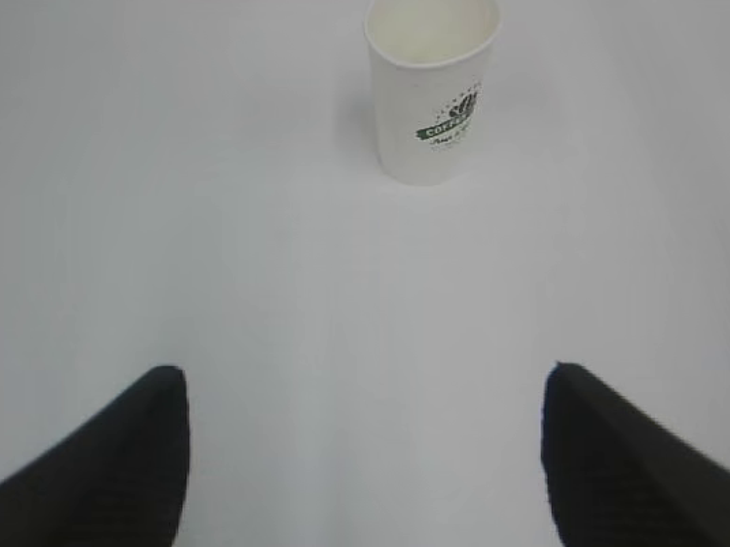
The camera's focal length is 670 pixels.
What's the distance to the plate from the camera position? not in frame
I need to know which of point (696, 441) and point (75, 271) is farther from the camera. point (75, 271)
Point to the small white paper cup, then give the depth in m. (432, 78), 0.374 metres
